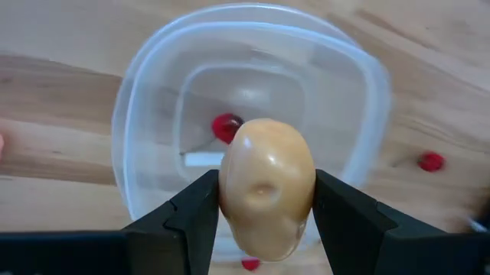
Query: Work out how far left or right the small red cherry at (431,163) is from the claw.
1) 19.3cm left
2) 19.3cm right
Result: 2)
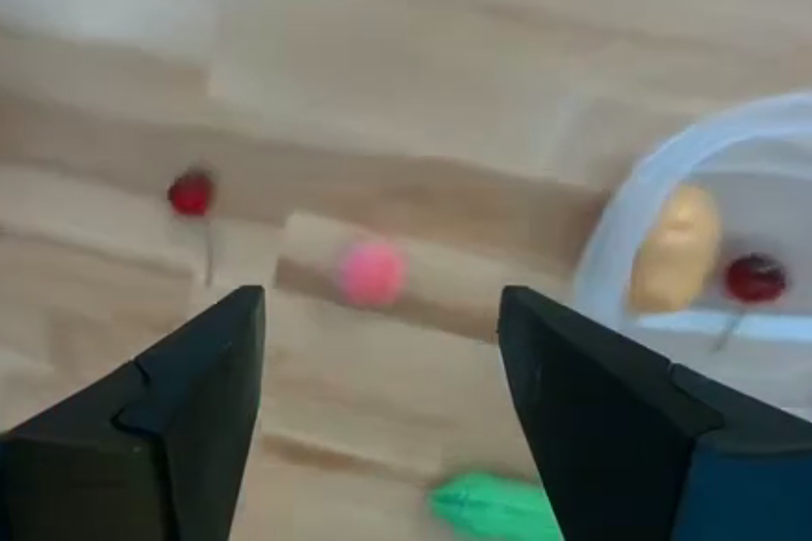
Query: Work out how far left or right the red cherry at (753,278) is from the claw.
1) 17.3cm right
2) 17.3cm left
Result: 1)
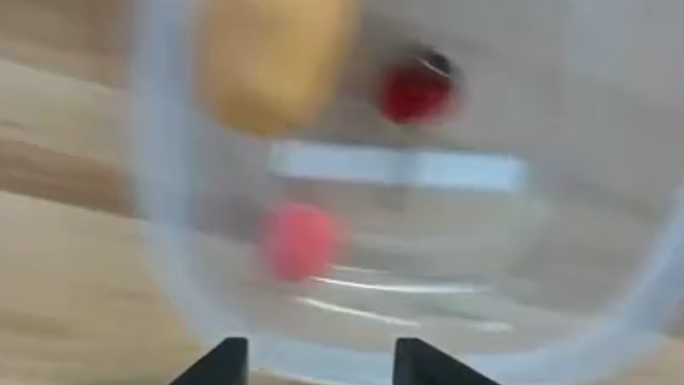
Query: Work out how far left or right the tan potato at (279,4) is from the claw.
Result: 1.0cm left
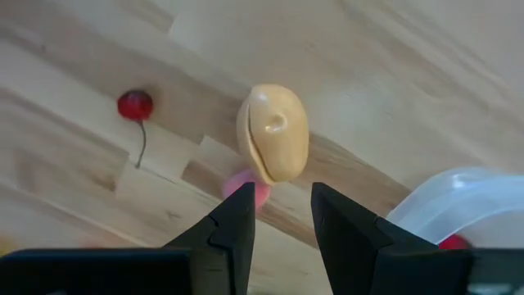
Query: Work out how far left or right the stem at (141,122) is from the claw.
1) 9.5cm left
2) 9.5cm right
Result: 1)
